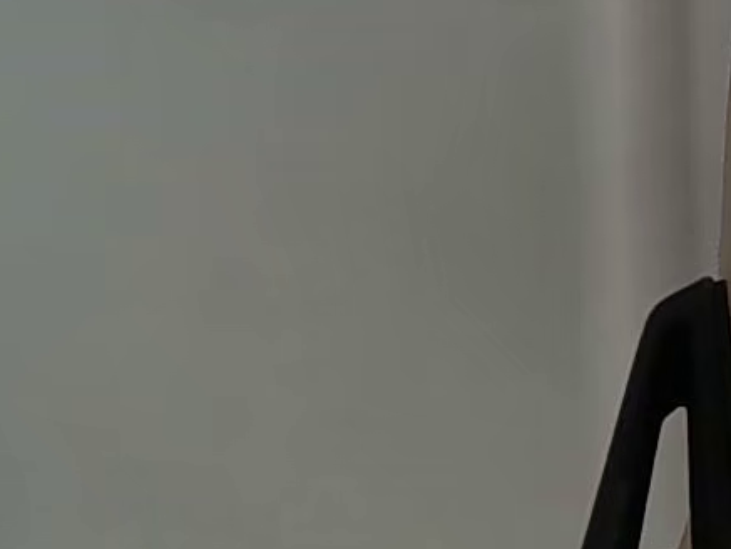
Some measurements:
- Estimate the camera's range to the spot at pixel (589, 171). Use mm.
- That's 239 millimeters.
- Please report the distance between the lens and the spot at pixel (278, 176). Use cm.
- Somewhere near 33 centimeters.
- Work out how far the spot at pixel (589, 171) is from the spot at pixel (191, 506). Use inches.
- About 11 inches.
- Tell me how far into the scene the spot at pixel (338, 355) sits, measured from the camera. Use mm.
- The camera is 338 millimeters from the spot at pixel (338, 355).
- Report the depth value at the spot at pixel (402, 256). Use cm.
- It's about 30 centimeters away.
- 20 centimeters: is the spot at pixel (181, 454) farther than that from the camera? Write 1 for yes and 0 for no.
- 1
